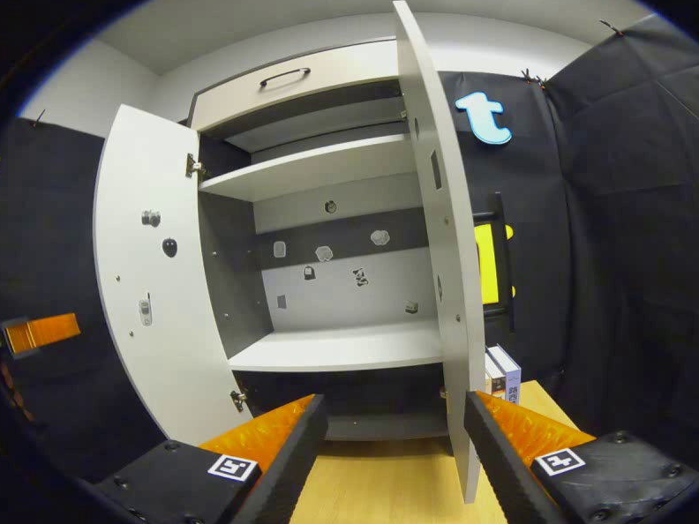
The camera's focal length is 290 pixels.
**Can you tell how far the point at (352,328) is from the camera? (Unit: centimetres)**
Roughly 69.7 centimetres.

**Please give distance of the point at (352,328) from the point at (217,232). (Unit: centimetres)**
Roughly 42.7 centimetres.

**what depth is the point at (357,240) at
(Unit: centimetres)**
Roughly 72.2 centimetres.

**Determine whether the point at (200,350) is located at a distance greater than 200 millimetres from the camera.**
Yes.

